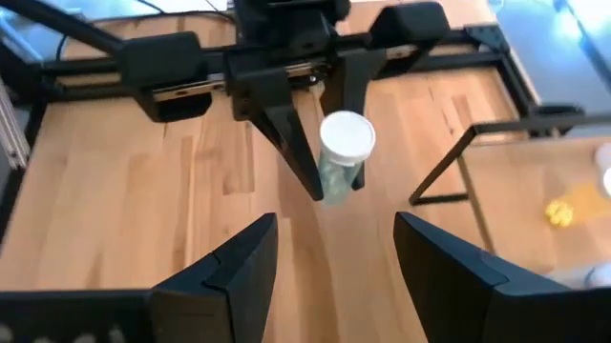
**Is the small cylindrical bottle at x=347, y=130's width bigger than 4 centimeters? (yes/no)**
No.

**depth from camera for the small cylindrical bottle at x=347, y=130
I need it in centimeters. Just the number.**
14.4

